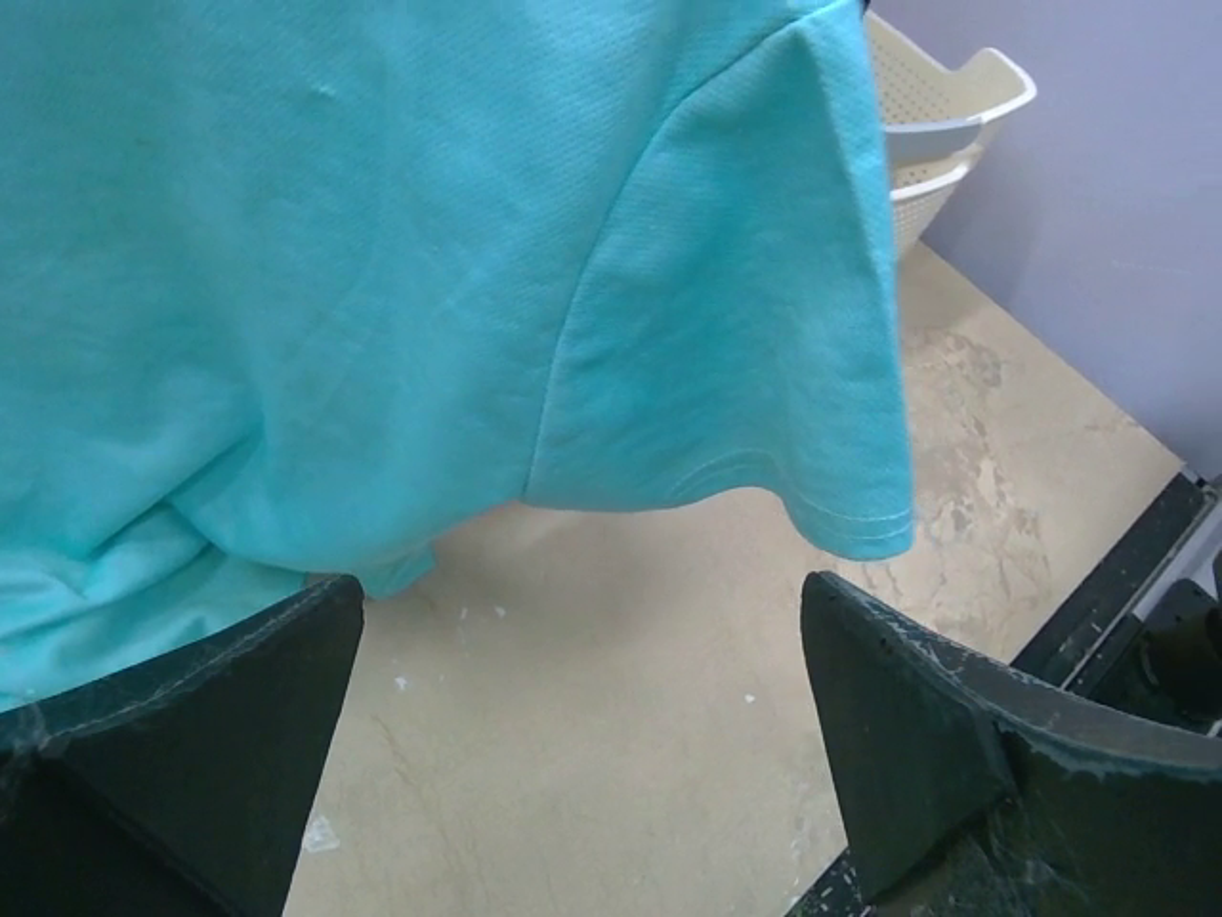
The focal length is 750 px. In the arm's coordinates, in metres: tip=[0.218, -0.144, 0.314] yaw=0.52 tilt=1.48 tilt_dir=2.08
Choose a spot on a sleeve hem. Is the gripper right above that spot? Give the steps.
Sleeve hem: pixel (839, 522)
Spot straight below the gripper: (474, 857)
Offset right in the image ≈ 0.072 m
Offset up in the image ≈ 0.038 m
Image right, in the arm's axes = (cos(yaw), sin(yaw)) = (cos(0.52), sin(0.52)) = (0.868, 0.497)
Image up, in the arm's axes = (-sin(yaw), cos(yaw)) = (-0.497, 0.868)
Move = offset right × image right + offset up × image up = 0.072 × (0.868, 0.497) + 0.038 × (-0.497, 0.868) = (0.044, 0.069) m
Target = tip + move = (0.218, -0.144) + (0.044, 0.069) = (0.262, -0.075) m
Length of the move = √(0.044² + 0.069²) = 0.082 m
Lined up (within 0.02 m)? 0.082 ≥ 0.02, so no
